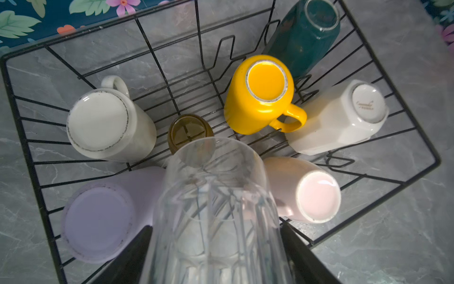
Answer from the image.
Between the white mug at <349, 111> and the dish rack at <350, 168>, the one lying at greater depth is the dish rack.
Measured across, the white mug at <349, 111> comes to 2.7 in.
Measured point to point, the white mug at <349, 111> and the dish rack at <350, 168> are 7.7 in apart.
